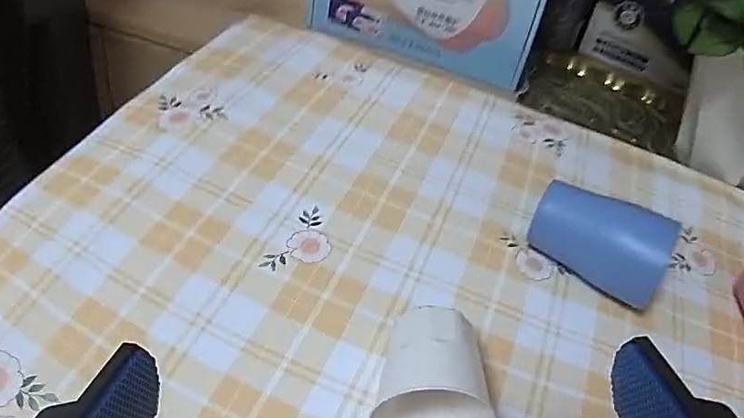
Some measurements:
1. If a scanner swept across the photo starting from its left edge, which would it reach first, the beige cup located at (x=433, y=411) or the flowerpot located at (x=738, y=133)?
The beige cup.
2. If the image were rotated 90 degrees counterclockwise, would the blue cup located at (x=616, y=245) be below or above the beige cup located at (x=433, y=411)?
Above.
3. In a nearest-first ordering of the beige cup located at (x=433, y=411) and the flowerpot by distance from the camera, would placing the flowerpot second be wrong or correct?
Correct.
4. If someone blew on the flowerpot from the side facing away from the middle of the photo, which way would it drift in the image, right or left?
Left.
